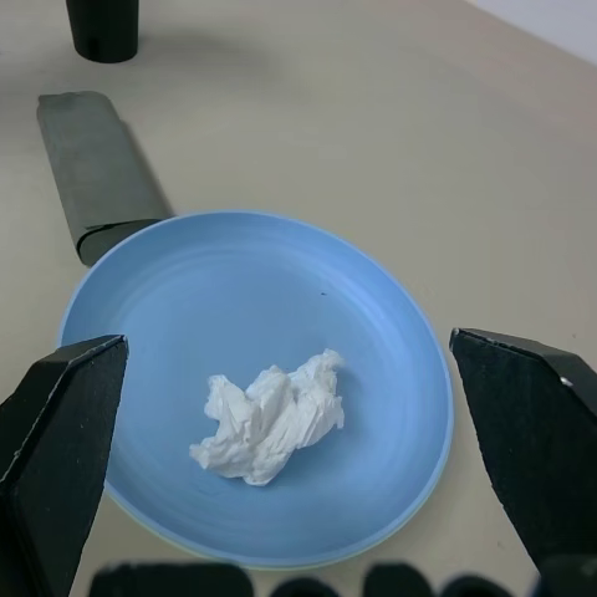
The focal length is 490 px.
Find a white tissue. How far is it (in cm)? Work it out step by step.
Pixel: (284, 413)
Opposite edges: (259, 374), (280, 469)
Size in pixels = sqrt((280 - 259)^2 + (469 - 374)^2) = 97 px
Real size: about 4.3 cm
Distance = focal length * real size / size in pixels = 490 * 4.3 / 97 = 21.7 cm
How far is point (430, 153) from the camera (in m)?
0.421
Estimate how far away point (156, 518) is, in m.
0.190
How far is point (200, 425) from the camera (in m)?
0.231
